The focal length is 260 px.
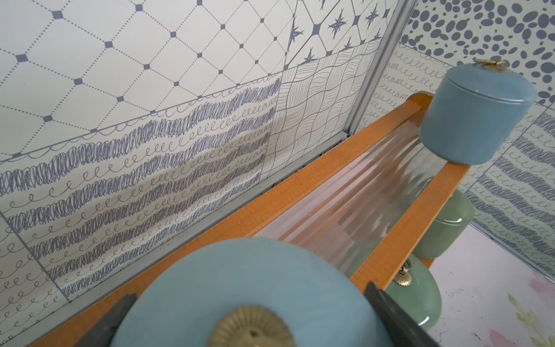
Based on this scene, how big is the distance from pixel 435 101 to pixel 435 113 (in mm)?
12

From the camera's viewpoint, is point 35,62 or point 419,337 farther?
point 35,62

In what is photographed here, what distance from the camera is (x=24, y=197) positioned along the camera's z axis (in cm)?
25.2

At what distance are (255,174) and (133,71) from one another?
37.1cm

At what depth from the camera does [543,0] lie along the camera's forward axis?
20.23 inches

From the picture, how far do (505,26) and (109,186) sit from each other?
76.7 centimetres

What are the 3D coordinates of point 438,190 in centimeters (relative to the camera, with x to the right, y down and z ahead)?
(15.2, 1.4, 27.2)

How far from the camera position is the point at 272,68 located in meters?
0.430

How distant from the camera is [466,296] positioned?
21.70 inches

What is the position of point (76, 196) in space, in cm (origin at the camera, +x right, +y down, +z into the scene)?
(-24.2, 2.6, 29.7)

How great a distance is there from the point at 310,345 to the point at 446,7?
2.473ft

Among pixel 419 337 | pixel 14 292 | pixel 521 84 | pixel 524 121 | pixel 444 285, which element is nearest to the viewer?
pixel 419 337

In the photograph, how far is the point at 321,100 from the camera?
0.634 m

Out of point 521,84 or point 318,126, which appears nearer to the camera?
point 521,84

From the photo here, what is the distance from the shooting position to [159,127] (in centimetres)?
32.9

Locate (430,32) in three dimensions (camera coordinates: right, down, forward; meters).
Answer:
(0.357, -0.313, 0.647)

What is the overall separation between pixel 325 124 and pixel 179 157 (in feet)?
1.501

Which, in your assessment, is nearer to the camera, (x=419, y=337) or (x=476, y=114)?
(x=419, y=337)

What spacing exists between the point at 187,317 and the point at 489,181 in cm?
82.5

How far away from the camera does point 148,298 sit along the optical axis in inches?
2.98

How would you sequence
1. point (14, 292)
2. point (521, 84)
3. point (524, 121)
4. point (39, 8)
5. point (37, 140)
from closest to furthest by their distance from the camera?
point (39, 8) → point (37, 140) → point (521, 84) → point (14, 292) → point (524, 121)

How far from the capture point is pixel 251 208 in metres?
0.208

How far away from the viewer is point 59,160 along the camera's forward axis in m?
0.258
